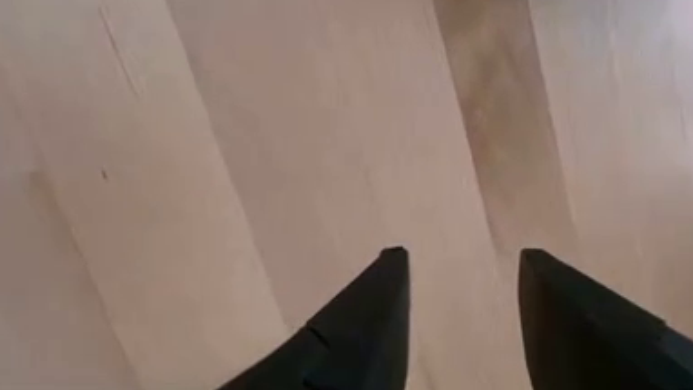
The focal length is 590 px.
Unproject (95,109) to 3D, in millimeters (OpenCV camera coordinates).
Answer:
(-74, -26, 183)

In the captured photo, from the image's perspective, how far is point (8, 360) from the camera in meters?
0.181

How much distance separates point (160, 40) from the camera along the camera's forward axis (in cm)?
18.6

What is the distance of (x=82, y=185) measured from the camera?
18.6 centimetres

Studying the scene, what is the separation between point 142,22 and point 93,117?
32 millimetres

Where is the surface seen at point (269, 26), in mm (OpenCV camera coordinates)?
(-25, -55, 195)

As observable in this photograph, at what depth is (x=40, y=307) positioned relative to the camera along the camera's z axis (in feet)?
0.603

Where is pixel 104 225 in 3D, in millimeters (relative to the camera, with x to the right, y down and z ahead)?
(-73, 9, 189)

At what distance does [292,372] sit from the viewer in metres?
0.062

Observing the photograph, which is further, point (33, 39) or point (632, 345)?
point (33, 39)

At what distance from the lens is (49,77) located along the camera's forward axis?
7.03 inches

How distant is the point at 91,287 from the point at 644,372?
0.555 feet

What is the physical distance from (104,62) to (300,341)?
0.142 metres

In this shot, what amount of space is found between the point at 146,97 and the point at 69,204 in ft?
0.127

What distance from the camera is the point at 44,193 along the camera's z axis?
0.596 feet

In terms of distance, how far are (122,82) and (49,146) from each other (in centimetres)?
2.7

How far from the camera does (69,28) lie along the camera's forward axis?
0.586 feet

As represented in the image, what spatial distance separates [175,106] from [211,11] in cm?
3.2

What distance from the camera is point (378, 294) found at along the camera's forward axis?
8.1cm
